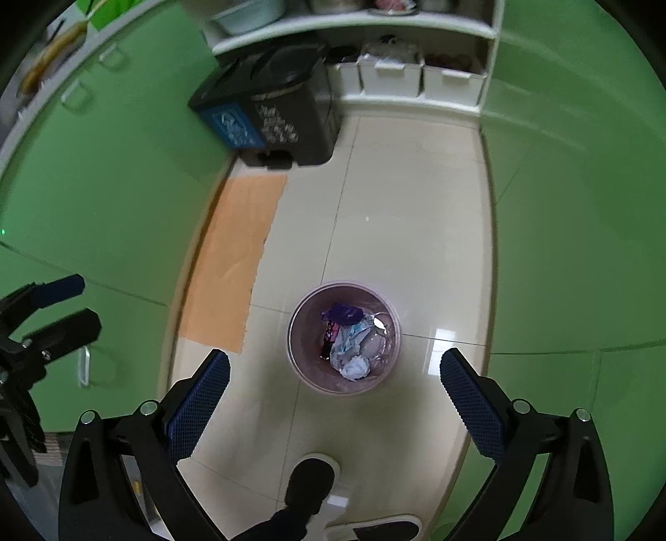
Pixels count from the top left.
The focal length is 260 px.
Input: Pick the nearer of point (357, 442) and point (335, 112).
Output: Point (357, 442).
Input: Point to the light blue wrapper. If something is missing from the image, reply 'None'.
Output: (348, 339)
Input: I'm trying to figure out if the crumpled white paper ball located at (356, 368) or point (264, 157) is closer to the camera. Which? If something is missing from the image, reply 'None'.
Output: The crumpled white paper ball located at (356, 368).
